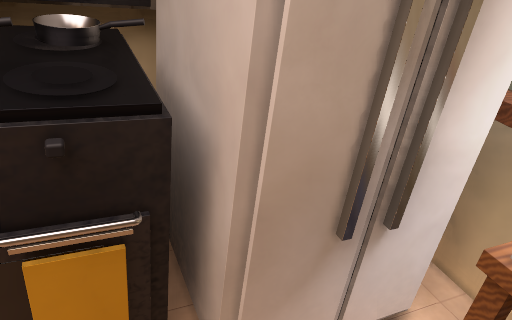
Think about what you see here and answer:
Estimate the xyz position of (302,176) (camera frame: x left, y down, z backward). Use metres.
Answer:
(-0.118, 0.042, -1.012)

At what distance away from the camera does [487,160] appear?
5.415ft

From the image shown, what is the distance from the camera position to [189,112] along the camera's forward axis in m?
1.34

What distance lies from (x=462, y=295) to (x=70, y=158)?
5.666 feet

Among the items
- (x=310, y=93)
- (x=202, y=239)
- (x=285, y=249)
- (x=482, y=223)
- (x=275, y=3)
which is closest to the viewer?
(x=275, y=3)

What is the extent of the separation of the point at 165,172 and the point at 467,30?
0.81 meters

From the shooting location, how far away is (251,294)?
1.16 meters

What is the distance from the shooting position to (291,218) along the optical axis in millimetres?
1073

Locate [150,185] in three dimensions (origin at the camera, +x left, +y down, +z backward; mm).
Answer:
(274, 66, -1037)

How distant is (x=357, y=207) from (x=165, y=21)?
0.99 metres

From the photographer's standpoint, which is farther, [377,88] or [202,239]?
[202,239]

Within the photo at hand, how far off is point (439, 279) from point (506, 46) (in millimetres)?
1181

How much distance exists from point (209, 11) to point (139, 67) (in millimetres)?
274

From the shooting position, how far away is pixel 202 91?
1.19 metres

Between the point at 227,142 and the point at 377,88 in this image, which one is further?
the point at 227,142

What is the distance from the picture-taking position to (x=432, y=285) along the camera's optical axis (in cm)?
182.8

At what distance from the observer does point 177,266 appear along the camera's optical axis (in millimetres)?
1738

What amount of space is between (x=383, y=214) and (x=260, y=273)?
425 mm

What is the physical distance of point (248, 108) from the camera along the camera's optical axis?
925 mm

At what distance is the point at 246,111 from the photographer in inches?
36.49

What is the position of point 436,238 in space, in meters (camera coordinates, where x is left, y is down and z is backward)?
(-0.653, 0.284, -1.445)

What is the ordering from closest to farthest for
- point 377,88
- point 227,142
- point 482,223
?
point 377,88, point 227,142, point 482,223

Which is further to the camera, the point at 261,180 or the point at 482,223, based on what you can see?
the point at 482,223
